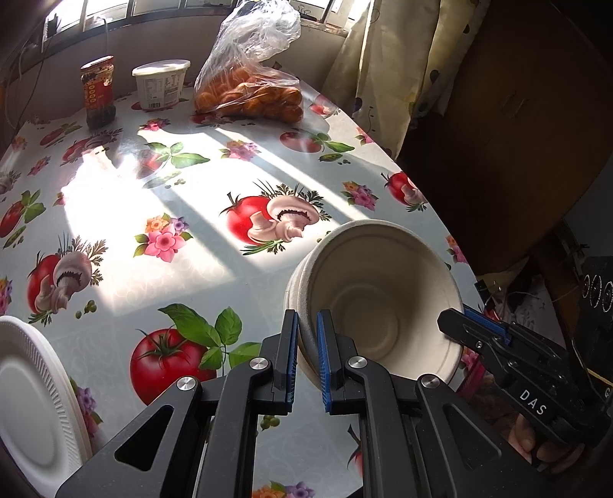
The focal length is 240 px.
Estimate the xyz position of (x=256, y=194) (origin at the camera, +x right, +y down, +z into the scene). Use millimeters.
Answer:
(-54, -71, 257)

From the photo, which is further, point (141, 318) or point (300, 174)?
point (300, 174)

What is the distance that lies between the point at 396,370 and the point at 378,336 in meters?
0.032

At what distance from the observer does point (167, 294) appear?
16.8cm

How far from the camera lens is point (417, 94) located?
1.425ft

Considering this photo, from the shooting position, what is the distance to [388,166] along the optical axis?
363 mm

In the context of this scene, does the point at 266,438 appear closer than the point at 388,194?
Yes

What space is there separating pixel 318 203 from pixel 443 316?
189 mm

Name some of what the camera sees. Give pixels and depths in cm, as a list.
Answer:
- table (161,215): 20.5 cm

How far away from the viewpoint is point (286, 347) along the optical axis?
8.9cm

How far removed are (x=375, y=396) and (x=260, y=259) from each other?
16.8cm

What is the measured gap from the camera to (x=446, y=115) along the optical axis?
2.353ft

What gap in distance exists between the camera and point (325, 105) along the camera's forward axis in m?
0.423

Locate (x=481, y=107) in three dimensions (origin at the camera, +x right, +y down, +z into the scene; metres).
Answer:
(0.688, -0.586, 0.579)

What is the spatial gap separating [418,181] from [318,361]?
3.400 feet

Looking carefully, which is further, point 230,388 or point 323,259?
point 323,259

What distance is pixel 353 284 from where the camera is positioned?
0.178m

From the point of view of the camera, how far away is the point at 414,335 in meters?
0.169
